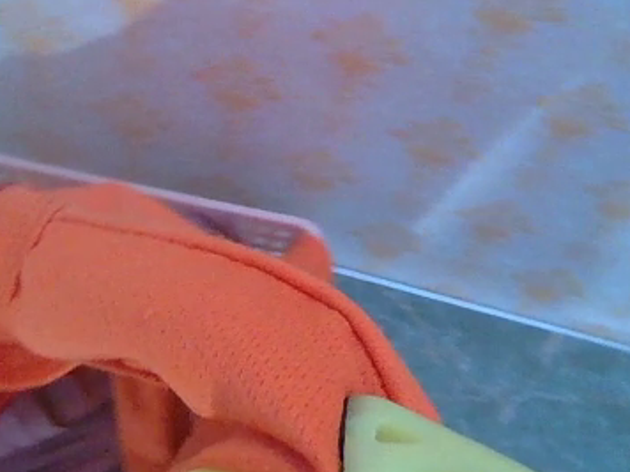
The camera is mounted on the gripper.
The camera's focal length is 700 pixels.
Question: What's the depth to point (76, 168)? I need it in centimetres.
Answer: approx. 57 centimetres

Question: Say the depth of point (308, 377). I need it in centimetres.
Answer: approx. 9 centimetres

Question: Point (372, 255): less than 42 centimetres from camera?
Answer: nope

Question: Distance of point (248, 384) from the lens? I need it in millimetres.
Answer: approx. 91 millimetres

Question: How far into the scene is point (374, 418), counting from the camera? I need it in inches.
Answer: approx. 3 inches

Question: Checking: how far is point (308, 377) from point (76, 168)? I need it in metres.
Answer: approx. 0.52 metres

